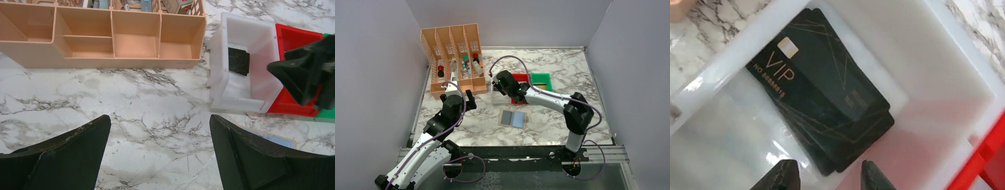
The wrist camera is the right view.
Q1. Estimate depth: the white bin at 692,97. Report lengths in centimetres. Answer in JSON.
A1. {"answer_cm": 13.8}

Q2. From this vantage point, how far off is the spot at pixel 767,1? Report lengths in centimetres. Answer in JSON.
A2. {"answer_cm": 22.8}

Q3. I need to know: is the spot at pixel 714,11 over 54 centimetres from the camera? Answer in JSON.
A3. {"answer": false}

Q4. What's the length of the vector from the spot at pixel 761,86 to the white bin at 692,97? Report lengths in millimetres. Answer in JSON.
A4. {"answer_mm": 86}

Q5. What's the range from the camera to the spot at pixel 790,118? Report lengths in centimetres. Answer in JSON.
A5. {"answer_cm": 22.5}

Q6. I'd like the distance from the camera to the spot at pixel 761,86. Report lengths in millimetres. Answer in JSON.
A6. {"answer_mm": 223}

